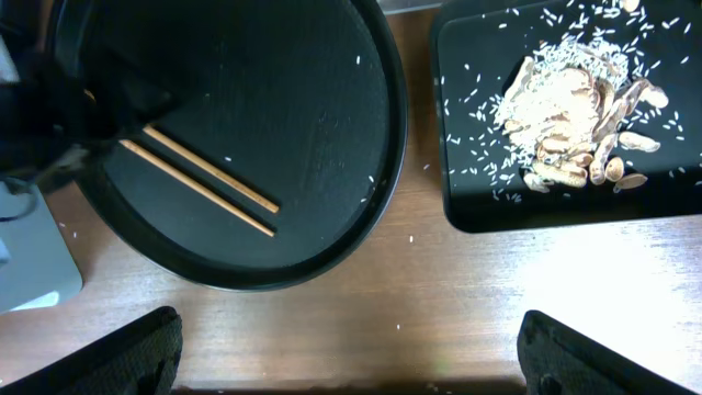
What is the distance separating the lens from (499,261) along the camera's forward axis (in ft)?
1.168

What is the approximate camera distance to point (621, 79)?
0.286 m

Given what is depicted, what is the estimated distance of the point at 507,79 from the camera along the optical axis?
0.993 feet

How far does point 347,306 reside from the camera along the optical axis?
1.317 ft

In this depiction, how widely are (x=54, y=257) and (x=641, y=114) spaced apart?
627mm

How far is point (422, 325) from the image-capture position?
392mm

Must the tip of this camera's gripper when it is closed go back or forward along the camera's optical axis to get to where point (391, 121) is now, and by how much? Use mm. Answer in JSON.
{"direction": "forward", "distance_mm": 232}

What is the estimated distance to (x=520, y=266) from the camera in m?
0.354

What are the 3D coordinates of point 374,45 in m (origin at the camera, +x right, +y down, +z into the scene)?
(0.023, -0.132, 0.310)

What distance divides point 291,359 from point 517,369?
261mm

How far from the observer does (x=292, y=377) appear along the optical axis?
0.446 meters

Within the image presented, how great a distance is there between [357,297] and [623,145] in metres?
0.290

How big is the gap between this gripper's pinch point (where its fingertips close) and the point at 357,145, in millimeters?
259

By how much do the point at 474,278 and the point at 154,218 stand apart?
14.14 inches

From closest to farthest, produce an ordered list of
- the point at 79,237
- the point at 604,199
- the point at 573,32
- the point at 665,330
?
the point at 573,32 → the point at 604,199 → the point at 665,330 → the point at 79,237

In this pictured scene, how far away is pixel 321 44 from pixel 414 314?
291 mm

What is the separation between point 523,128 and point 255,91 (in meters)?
0.248

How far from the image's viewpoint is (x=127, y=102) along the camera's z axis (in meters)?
0.244

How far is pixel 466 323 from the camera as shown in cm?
38.2

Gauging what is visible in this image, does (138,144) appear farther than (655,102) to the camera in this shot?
Yes

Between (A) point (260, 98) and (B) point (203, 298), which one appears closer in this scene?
(A) point (260, 98)

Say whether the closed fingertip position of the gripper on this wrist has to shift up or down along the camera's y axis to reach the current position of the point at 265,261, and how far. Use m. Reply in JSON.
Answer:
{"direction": "down", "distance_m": 0.037}

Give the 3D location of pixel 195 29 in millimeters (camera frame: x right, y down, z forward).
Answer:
(-144, -158, 334)

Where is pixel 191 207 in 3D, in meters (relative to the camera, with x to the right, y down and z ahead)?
(-0.173, 0.012, 0.392)

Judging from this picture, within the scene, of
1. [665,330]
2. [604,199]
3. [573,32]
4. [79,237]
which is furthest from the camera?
[79,237]

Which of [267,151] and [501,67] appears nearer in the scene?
[501,67]

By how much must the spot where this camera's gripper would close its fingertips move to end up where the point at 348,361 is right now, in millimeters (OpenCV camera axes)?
(1, 161, 329)
